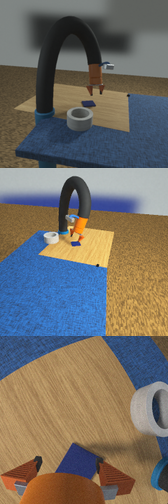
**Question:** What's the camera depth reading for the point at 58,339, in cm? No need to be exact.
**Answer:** around 19 centimeters

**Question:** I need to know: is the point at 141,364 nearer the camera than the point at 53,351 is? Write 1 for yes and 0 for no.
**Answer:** 0

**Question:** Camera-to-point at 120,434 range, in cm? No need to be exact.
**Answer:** around 22 centimeters

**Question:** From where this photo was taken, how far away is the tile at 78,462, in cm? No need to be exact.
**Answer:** around 19 centimeters

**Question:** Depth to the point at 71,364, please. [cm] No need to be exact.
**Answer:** around 20 centimeters

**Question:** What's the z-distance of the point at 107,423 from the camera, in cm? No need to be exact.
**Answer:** around 21 centimeters

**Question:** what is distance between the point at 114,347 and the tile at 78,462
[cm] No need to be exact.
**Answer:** around 25 centimeters

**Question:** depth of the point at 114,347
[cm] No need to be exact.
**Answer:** around 22 centimeters

